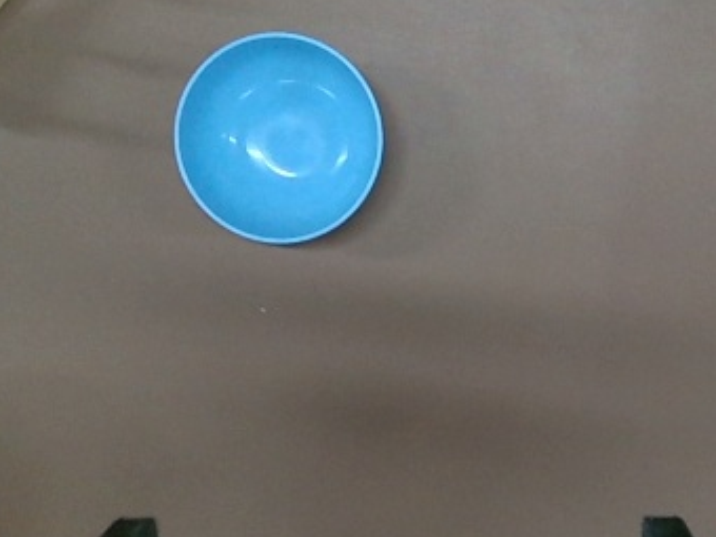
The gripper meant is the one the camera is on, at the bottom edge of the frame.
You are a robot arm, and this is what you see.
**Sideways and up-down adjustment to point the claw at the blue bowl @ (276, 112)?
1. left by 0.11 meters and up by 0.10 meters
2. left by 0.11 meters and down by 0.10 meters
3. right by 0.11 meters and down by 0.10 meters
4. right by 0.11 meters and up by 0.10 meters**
1. left by 0.11 meters and up by 0.10 meters

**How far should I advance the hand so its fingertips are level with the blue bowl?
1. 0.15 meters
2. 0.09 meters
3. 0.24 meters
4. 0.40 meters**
4. 0.40 meters

